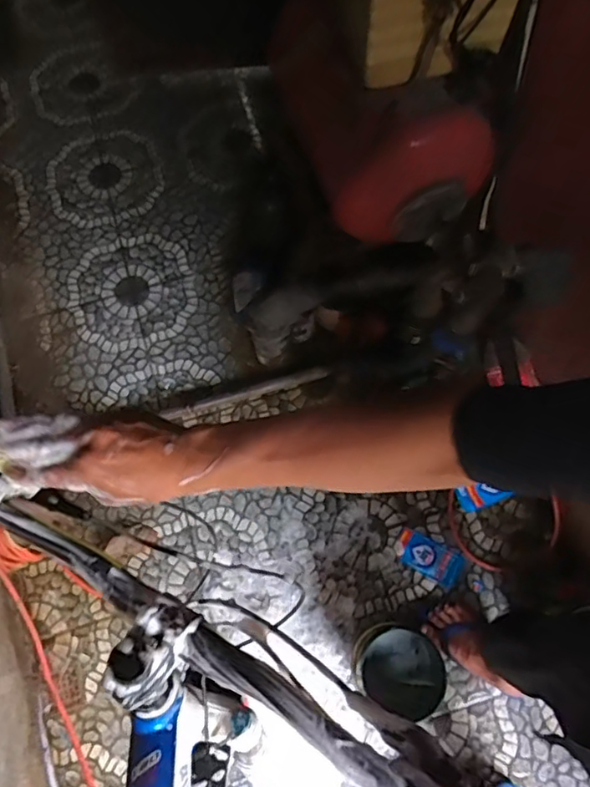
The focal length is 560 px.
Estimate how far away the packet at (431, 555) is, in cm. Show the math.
Endpoints: (399, 536), (463, 576)
Physical size: about 17.4 cm
Size in pixels = sqrt((463 - 399)^2 + (576 - 536)^2) = 75 px
Depth = focal length * physical size / size in pixels = 560 * 17.4 / 75 = 129.9 cm
